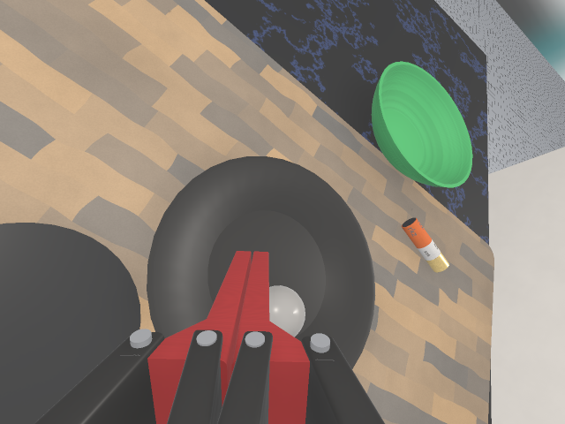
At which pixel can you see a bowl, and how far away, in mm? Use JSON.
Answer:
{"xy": [420, 127], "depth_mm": 307}

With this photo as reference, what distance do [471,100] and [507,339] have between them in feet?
1.328

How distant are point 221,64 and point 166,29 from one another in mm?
40

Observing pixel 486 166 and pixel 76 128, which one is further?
pixel 486 166

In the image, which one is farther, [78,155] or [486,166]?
[486,166]

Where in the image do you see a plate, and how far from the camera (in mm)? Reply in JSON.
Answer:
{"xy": [276, 224], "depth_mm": 195}

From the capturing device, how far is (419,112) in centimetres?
30.5

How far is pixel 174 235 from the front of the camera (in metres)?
0.151

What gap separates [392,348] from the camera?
21.8 cm

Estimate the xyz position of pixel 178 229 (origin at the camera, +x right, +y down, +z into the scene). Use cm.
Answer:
(-5.3, 0.9, 15.3)

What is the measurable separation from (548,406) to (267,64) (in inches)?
23.21

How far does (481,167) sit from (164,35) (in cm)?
36.8

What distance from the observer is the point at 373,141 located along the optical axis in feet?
0.903

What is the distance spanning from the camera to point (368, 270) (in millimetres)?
205

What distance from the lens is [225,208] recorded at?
0.175m

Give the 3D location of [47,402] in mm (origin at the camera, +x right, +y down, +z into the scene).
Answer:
(-95, 77, 120)

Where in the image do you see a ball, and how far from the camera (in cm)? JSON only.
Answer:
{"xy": [286, 309], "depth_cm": 15.0}

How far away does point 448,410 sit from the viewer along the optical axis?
0.228 meters

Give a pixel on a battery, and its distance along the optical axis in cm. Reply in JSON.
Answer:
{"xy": [425, 245], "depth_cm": 25.1}

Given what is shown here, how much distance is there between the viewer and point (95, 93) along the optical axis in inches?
6.54

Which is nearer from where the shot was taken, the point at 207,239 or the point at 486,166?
the point at 207,239

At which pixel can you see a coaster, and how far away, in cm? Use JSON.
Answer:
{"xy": [56, 314], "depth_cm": 12.9}
